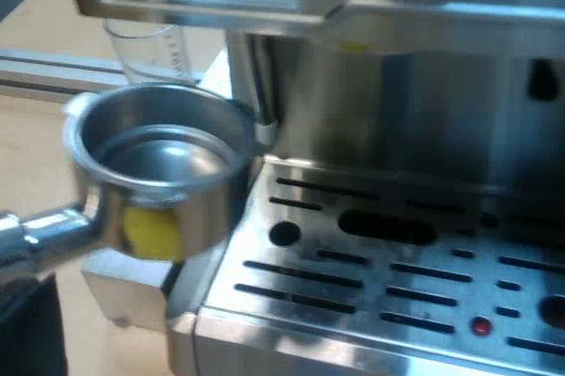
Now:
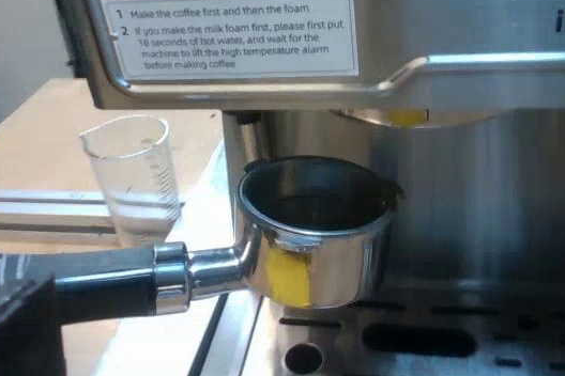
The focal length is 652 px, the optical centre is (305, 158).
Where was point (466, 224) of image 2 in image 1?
[443, 129]
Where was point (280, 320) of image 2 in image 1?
[270, 199]
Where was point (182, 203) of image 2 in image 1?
[197, 80]
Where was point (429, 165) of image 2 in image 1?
[411, 72]
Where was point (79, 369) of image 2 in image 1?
hidden
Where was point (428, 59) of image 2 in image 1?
[359, 0]
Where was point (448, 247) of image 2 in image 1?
[426, 147]
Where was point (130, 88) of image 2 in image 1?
[104, 1]
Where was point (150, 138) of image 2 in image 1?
hidden
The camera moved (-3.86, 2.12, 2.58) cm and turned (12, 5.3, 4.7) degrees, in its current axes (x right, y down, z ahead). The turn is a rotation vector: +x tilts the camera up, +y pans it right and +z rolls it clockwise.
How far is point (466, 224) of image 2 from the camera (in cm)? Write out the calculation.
Match in image 1: (443, 129)
Lens distortion: small
Corrected for the turn = (443, 129) rotated by (-12, -5.3, -4.7) degrees = (385, 257)
Disparity in x = 385 − 466 = -81 px
Pixels from centre = 385 − 305 = 80 px
Depth = (focal length × move right − pixels from centre × move ahead) / disparity = (652 × (-3.86) − 80 × 2.58) / (-81) = (-2516.72 − 206.4) / (-81) = -2723.12 / (-81) = 33.6 cm
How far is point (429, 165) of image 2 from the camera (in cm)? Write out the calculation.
Match in image 1: (411, 72)
Lens distortion: small
Corrected for the turn = (411, 72) rotated by (-12, -5.3, -4.7) degrees = (348, 203)
Disparity in x = 348 − 429 = -81 px
Pixels from centre = 348 − 305 = 43 px
Depth = (focal length × move right − pixels from centre × move ahead) / disparity = (652 × (-3.86) − 43 × 2.58) / (-81) = (-2516.72 − 110.94) / (-81) = -2627.66 / (-81) = 32.4 cm
